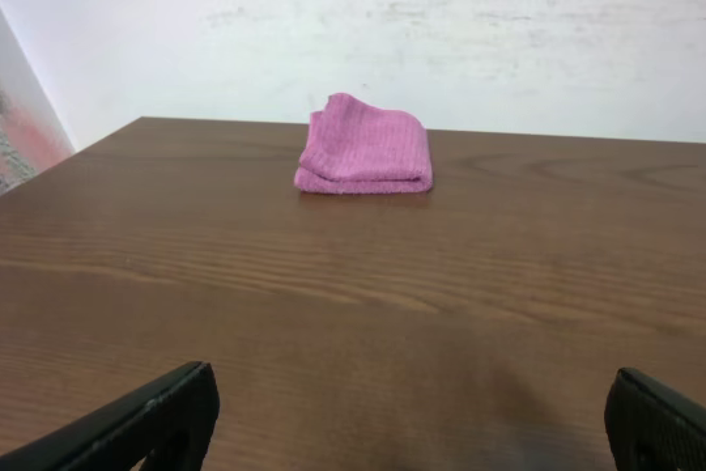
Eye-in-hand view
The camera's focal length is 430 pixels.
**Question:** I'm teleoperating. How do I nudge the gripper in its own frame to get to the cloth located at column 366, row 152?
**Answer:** 4.7 cm to the left; 5.6 cm down; 40.6 cm forward.

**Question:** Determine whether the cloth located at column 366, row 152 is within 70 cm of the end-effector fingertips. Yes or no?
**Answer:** Yes.

